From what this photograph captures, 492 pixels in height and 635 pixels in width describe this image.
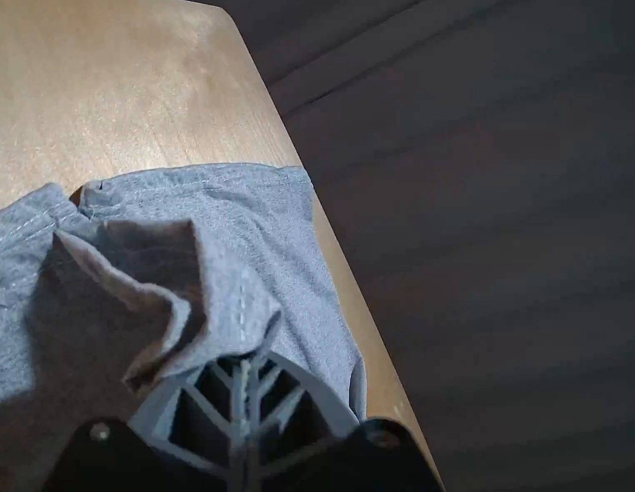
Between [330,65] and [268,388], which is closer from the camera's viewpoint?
[268,388]

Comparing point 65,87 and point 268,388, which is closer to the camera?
point 268,388

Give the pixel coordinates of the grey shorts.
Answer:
[97, 287]

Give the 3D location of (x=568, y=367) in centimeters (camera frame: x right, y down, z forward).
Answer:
(61.4, 29.3, 98.2)

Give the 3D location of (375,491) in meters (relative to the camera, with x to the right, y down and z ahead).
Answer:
(0.010, 0.040, 0.065)

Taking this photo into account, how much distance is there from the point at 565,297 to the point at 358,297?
2.286 ft

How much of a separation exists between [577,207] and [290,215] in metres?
0.766

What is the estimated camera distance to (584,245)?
2.916 feet

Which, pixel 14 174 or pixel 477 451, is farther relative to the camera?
pixel 477 451

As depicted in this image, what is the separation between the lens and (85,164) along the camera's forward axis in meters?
0.199

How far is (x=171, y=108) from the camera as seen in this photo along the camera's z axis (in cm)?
27.7

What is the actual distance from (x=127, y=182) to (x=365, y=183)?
0.813 metres

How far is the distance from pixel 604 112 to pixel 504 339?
1.831ft

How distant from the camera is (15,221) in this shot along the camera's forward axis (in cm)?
14.7

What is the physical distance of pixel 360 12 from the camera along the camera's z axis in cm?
82.6

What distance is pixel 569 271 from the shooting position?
918mm

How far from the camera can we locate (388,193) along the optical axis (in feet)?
3.206

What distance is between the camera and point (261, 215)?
32.8 cm
